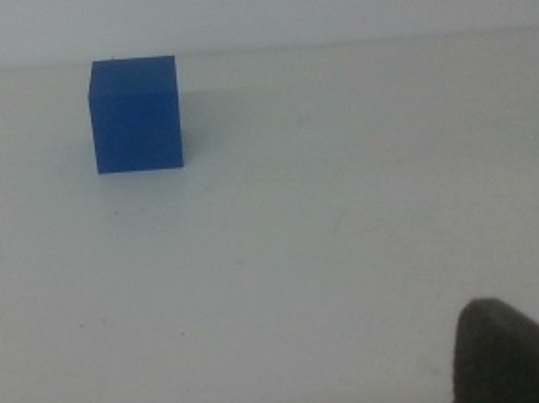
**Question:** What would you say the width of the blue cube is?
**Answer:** To grasp the blue cube, the gripper must open about 4.9 centimeters.

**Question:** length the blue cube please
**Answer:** Based on the photo, the length of the blue cube is estimated at 7.0 centimeters.

